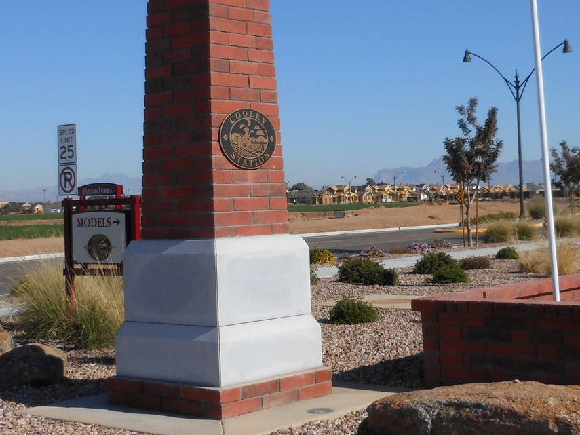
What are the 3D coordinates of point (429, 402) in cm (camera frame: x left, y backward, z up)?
(-83, -584, -111)

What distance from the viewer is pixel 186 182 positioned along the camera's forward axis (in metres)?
7.41

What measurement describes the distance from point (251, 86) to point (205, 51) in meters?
0.52

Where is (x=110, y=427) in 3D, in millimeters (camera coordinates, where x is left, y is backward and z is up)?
(1318, -7097, -1536)

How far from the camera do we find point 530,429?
5438 millimetres

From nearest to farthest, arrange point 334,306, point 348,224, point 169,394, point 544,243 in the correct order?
point 169,394 → point 334,306 → point 544,243 → point 348,224

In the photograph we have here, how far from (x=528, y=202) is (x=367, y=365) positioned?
5795cm

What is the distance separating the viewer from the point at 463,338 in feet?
26.0

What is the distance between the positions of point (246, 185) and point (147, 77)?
3.93ft

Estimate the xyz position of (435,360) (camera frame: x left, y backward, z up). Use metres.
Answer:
(-1.20, -8.06, -1.18)

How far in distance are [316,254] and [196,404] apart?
641 inches

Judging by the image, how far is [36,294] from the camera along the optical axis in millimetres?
12855

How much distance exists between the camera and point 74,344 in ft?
39.2

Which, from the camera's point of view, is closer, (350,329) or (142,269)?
(142,269)

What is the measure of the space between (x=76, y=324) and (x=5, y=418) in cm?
442

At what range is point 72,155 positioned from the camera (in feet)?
56.3

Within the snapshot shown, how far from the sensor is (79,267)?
1328 centimetres

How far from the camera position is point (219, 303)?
23.6ft

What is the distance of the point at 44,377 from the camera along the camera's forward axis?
907cm

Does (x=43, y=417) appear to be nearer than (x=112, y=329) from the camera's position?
Yes

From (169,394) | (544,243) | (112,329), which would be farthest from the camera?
(544,243)

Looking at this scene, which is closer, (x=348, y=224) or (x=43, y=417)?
(x=43, y=417)

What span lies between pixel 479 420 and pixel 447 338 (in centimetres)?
241
